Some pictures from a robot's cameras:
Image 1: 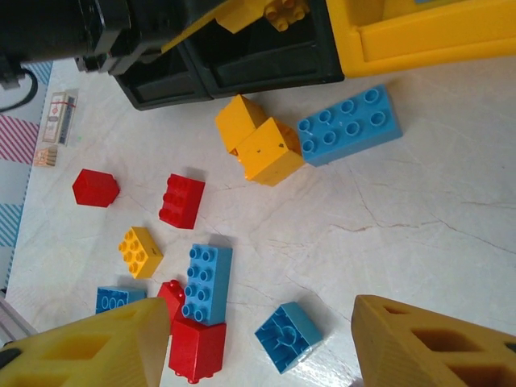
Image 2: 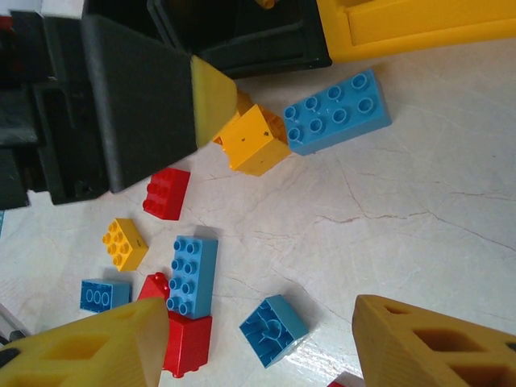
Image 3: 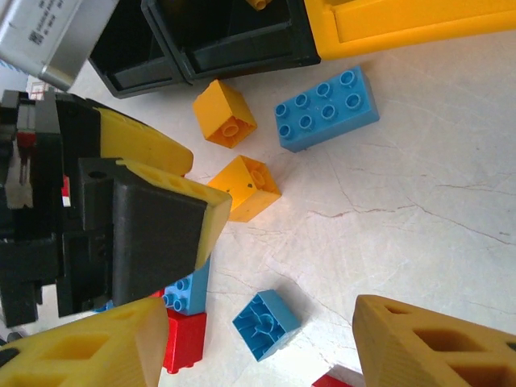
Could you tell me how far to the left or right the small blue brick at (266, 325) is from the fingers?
Roughly 6 millimetres right for the small blue brick at (266, 325).
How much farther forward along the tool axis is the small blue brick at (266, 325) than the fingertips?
Something like 87 millimetres.
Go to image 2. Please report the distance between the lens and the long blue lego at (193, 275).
Depth: 256 millimetres.
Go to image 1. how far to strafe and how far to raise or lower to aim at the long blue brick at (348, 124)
Move 58 millimetres right and 23 millimetres up to align with the long blue brick at (348, 124).
